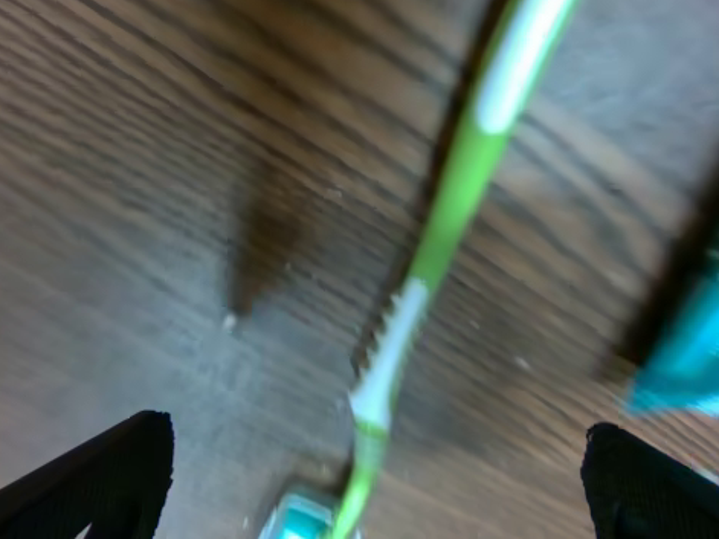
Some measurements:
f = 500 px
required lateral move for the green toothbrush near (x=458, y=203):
right
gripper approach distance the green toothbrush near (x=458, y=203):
17 mm
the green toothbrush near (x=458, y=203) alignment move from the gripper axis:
right 16 mm, up 42 mm
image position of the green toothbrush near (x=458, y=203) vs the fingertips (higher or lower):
higher
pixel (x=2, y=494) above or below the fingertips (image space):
below
